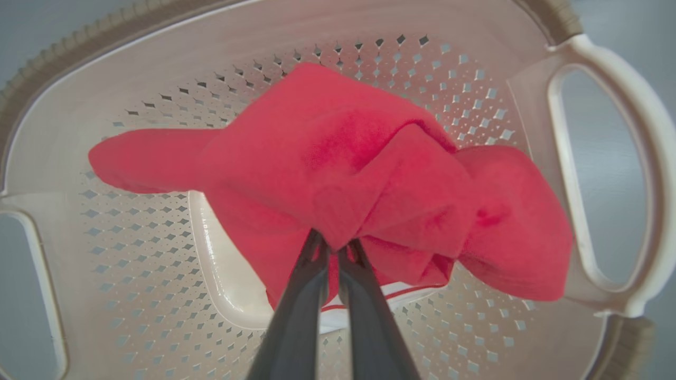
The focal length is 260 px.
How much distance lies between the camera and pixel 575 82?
259 mm

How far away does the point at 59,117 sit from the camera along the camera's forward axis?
0.122 m

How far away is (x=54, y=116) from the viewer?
12.0 centimetres
